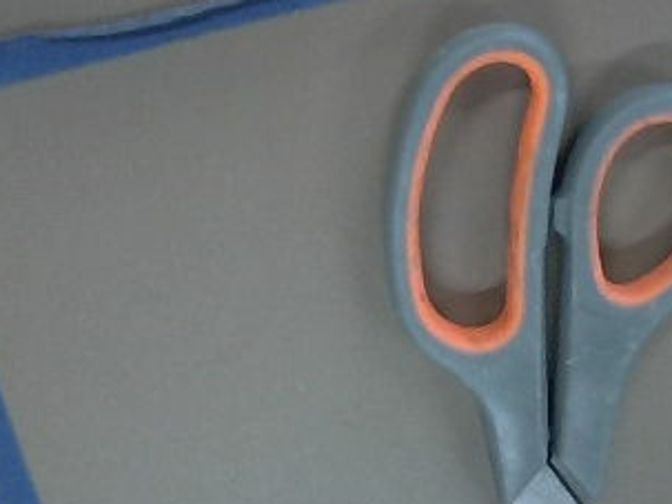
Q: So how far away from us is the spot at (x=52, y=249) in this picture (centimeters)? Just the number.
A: 22.3
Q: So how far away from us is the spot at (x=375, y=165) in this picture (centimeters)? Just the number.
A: 21.8
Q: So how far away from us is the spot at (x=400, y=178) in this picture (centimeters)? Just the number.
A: 21.2
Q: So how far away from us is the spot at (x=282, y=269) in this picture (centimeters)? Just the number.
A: 22.4
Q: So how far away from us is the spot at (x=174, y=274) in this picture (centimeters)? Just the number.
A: 22.4
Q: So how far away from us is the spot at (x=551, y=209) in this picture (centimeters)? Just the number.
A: 21.3
